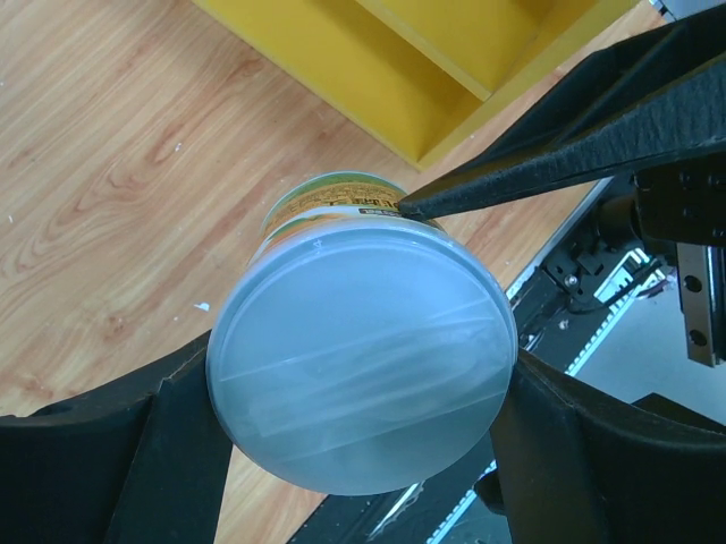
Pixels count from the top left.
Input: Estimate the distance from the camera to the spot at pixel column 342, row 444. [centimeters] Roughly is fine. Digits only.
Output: 11
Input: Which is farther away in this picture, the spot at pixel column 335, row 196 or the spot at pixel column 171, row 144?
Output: spot at pixel column 171, row 144
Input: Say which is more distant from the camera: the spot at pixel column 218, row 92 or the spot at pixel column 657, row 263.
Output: spot at pixel column 657, row 263
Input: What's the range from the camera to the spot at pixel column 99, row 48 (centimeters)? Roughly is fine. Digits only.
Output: 42
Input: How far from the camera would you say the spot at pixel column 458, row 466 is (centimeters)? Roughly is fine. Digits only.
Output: 48
